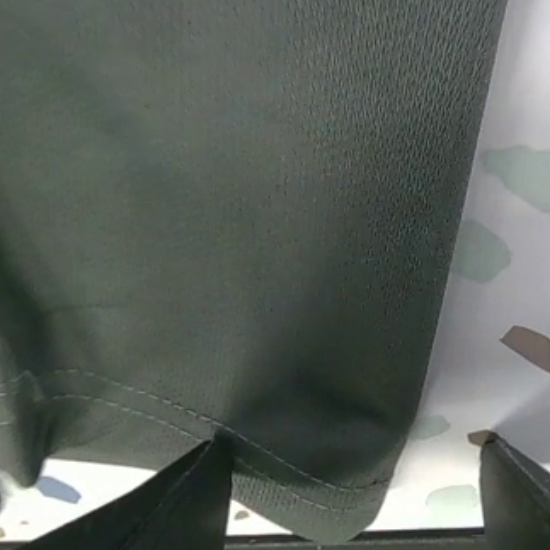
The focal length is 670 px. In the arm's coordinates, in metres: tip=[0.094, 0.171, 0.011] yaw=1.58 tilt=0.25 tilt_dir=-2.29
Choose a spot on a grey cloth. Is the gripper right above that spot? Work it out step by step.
Grey cloth: at (133, 205)
Going straight down, the gripper lands at: (354, 457)
Error right in the picture ≈ -0.039 m
Error up in the picture ≈ 0.057 m
Picture right, in the arm's axes = (cos(yaw), sin(yaw)) = (cos(1.58), sin(1.58)) = (-0.009, 1.000)
Picture up, in the arm's axes = (-sin(yaw), cos(yaw)) = (-1.000, -0.009)
Move = error right × picture right + error up × picture up = -0.039 × (-0.009, 1.000) + 0.057 × (-1.000, -0.009) = (-0.057, -0.040) m
Goal = tip + move = (0.094, 0.171) + (-0.057, -0.040) = (0.037, 0.131) m
Length of the move = √((-0.057)² + (-0.040)²) = 0.070 m
Lined up (within 0.02 m)? 0.070 ≥ 0.02, so no
